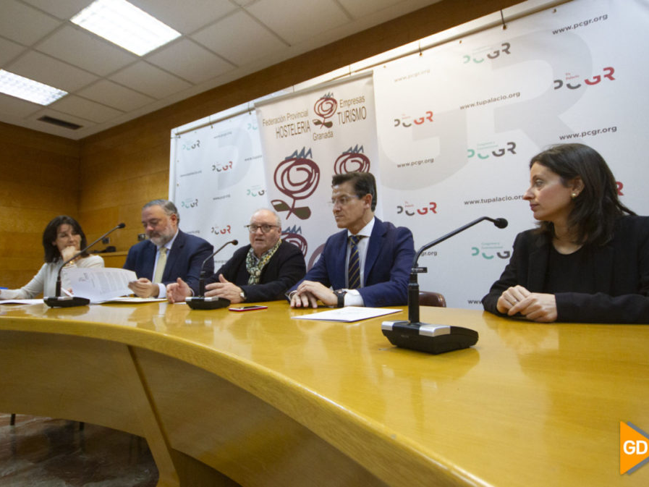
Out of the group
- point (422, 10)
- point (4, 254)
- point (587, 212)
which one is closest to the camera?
point (587, 212)

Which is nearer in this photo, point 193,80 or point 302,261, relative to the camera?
point 302,261

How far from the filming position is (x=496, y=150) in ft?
7.79

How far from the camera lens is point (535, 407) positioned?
1.36ft

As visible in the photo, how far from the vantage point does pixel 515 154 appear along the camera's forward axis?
2.32 meters

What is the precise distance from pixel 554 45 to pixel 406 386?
256cm

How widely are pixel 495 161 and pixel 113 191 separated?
5366 millimetres

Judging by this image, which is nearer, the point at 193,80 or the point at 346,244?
the point at 346,244

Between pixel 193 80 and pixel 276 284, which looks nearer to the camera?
pixel 276 284

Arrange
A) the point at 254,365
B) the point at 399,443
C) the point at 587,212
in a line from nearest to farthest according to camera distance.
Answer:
the point at 399,443 < the point at 254,365 < the point at 587,212

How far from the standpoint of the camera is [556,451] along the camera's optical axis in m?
0.32

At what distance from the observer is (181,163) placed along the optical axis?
401 cm

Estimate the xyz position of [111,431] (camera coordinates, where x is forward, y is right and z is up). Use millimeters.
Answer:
(1985, -1134, -999)

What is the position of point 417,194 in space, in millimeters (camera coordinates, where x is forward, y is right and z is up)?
(2609, 645, 340)

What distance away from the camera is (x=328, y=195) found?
9.90 ft

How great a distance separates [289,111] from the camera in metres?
3.26

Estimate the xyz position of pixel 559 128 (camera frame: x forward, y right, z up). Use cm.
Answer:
(223, 138, 68)

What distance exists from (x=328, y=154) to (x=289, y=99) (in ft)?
2.18

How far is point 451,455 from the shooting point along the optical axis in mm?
314

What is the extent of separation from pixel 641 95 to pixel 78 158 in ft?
23.4

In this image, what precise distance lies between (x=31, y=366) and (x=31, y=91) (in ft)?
14.6

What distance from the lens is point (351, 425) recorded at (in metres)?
0.39

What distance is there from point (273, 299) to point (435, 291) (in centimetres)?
115
